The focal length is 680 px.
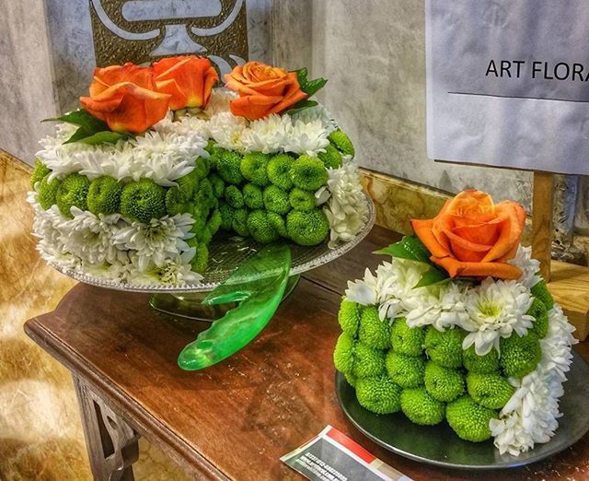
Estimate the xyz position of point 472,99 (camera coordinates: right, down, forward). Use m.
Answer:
(0.19, -0.15, 0.71)

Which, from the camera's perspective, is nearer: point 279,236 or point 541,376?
point 541,376

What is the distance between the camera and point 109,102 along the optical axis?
0.71 metres

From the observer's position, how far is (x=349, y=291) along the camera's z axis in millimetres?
578

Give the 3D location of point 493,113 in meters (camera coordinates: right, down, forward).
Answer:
(0.20, -0.13, 0.69)

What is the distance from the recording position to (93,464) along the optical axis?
0.95 metres

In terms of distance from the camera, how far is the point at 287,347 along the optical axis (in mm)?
743

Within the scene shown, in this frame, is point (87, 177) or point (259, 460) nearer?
point (259, 460)

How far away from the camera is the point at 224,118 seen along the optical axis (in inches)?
32.4

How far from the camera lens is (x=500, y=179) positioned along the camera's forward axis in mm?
872

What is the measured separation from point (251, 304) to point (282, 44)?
54 centimetres

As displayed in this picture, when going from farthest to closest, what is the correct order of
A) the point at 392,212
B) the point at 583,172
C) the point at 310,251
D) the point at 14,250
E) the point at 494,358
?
the point at 14,250
the point at 392,212
the point at 310,251
the point at 583,172
the point at 494,358

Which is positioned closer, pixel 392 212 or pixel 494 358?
pixel 494 358

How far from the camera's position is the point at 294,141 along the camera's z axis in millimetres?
772

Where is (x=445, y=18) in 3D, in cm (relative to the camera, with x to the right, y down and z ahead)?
(16, -23, 70)

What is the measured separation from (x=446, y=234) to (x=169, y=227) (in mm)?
307

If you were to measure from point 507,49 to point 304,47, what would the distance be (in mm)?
475

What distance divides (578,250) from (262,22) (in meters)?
0.59

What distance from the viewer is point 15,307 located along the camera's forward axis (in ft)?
4.31

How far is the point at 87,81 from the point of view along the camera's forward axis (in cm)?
95

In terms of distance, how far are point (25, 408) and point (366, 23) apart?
1068 millimetres

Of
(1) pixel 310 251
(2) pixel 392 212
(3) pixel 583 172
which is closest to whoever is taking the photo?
(3) pixel 583 172

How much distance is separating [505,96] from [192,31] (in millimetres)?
515
